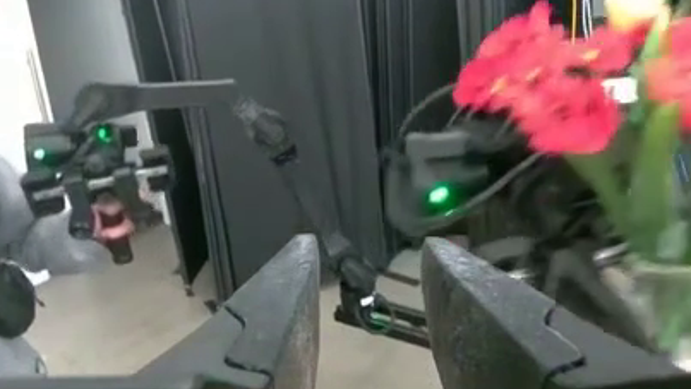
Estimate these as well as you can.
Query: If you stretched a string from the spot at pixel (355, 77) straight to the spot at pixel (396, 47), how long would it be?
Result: about 37 centimeters
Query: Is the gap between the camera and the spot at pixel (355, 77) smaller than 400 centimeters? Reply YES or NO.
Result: YES
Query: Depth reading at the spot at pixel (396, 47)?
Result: about 318 centimeters
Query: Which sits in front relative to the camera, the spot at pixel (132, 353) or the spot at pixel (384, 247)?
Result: the spot at pixel (132, 353)
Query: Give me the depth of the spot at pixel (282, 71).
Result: about 275 centimeters
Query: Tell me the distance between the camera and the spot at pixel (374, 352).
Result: about 273 centimeters
